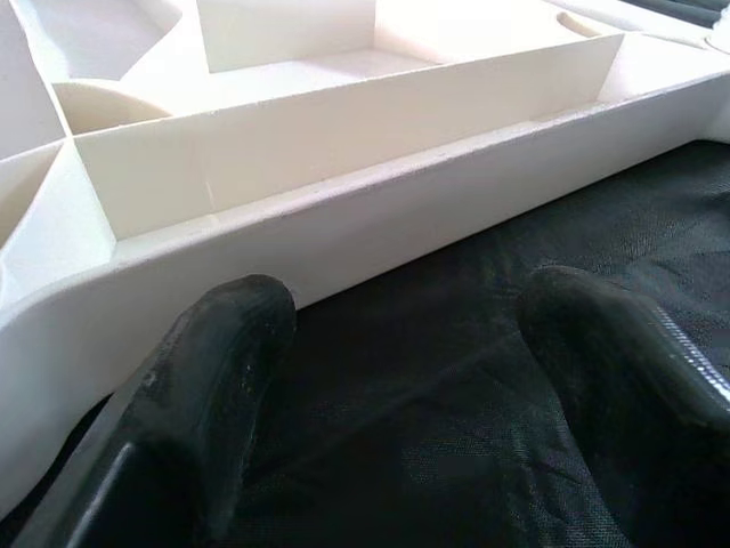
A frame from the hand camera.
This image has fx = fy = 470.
How far does the camera sit from the surface at [598, 419]? Tell me briefly. Answer: The depth at the surface at [598, 419] is 2.8 inches.
how far away is the surface at [213, 153] from the camera in this shot
Answer in a sentence. Answer: Judging by eye, the surface at [213, 153] is 5.7 inches from the camera.
Estimate, in the real 3D scene, the distance from the surface at [213, 153] to the surface at [461, 274]. Answer in a sentence. Answer: Taking depth into account, the surface at [213, 153] and the surface at [461, 274] are 3.4 inches apart.
which of the surface at [195, 114] and the surface at [80, 420] does the camera see from farther away
Answer in a sentence. Answer: Of the surface at [195, 114] and the surface at [80, 420], the one sitting further away is the surface at [195, 114].
What depth would a depth sensor at the camera report for the surface at [372, 517]? Answer in a sentence. Answer: The distance from the camera to the surface at [372, 517] is 3.6 inches.
i need the depth for the surface at [461, 274]
Answer in a sentence. Answer: The surface at [461, 274] has a depth from the camera of 5.9 inches.
Could you estimate how far the surface at [21, 182] is from the camera? Answer in a sentence. Answer: From the lens, the surface at [21, 182] is about 4.1 inches away.
Estimate the true distance between the surface at [372, 517] and the surface at [598, 419]. Answer in a sentence. Answer: distance from the surface at [372, 517] to the surface at [598, 419] is roughly 1.9 inches
